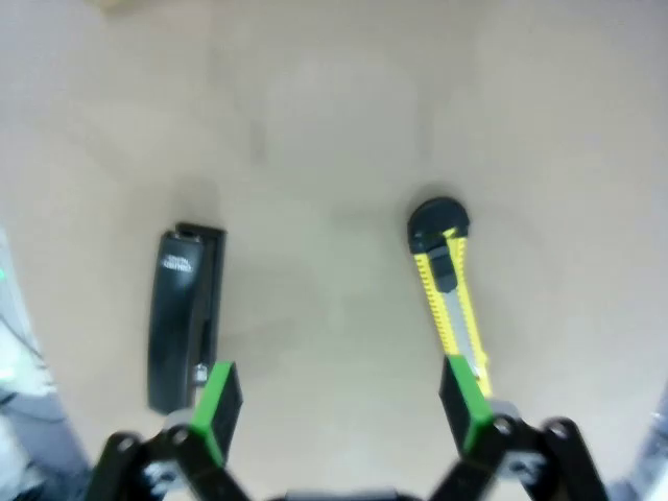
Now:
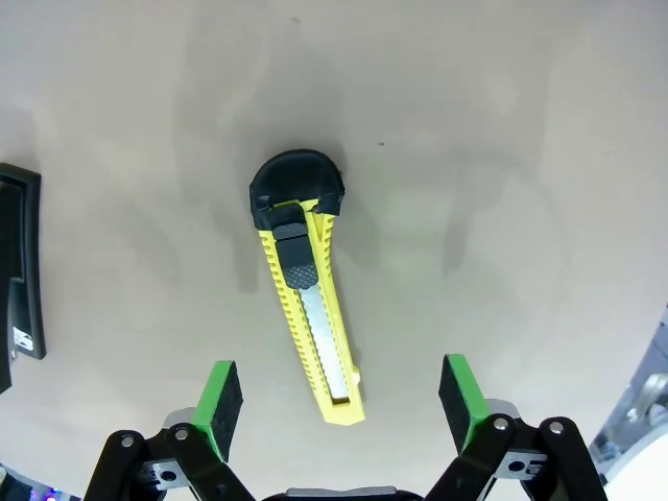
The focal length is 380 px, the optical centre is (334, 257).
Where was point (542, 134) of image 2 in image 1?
[583, 163]
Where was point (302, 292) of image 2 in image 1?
[445, 295]
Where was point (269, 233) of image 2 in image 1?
[424, 255]
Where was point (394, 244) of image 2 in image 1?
[501, 254]
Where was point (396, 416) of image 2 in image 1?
[510, 389]
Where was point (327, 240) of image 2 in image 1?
[461, 256]
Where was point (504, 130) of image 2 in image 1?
[560, 166]
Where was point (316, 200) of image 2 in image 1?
[452, 230]
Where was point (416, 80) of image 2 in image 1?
[502, 142]
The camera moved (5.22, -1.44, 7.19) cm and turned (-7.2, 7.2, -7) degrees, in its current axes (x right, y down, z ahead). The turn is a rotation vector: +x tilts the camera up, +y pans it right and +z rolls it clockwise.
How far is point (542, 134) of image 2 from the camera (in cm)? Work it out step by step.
Match in image 1: (583, 163)
Lens distortion: too large to triangulate
Depth by eye ≈ 14.6 cm
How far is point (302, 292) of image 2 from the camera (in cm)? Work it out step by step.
Match in image 1: (445, 295)
Lens distortion: small
Corrected for the turn = (445, 295) rotated by (7.2, -7.2, 7) degrees = (392, 257)
Shift in x = 392 - 302 = 90 px
Pixels from centre = 392 - 334 = 58 px
Depth = (focal length × move right - pixels from centre × move ahead) / shift = (380 × 5.22 - 58 × 7.19) / 90 = (1983.6 - 417.02) / 90 = 1566.58 / 90 = 17.4 cm
